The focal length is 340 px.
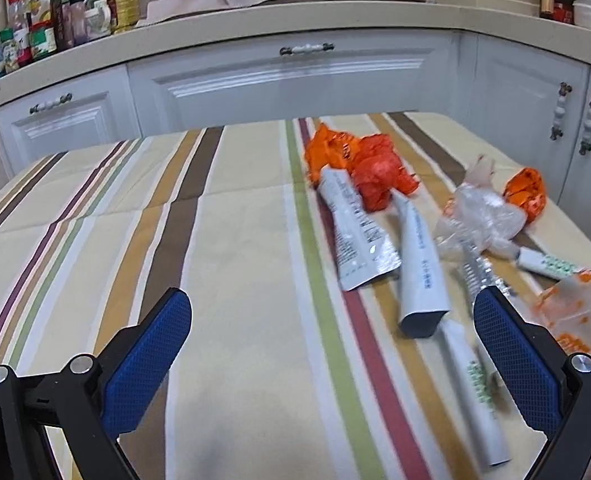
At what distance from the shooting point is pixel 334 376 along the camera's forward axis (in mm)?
181

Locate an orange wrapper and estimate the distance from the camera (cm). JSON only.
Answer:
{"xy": [528, 189], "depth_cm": 24.8}

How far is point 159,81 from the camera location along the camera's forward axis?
63.3cm

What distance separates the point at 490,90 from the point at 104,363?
0.860 m

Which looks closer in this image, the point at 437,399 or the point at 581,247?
the point at 437,399

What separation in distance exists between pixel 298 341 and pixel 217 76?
62.8 centimetres

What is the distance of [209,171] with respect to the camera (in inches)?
15.32

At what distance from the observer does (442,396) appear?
160mm

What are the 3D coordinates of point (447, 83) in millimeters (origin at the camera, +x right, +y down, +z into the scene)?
(392, -403, 768)

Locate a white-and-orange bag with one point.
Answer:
(567,309)

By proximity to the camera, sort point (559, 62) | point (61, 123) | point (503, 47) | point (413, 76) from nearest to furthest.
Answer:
point (559, 62) → point (503, 47) → point (61, 123) → point (413, 76)

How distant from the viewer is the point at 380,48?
0.682m

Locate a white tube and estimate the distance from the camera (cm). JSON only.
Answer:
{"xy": [422, 276], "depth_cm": 19.1}

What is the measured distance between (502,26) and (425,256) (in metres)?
0.662

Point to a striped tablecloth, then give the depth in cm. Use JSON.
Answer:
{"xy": [232, 237], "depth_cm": 28.9}

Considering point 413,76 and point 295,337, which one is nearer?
point 295,337

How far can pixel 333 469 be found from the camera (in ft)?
0.456

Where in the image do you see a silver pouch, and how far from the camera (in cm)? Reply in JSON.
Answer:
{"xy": [355, 237], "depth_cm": 23.8}

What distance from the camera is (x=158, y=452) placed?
14.9 centimetres

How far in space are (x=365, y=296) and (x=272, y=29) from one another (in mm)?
604

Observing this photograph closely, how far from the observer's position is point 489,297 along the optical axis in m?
0.099

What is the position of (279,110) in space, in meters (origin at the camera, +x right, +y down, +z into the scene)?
(-0.039, -0.282, 0.724)
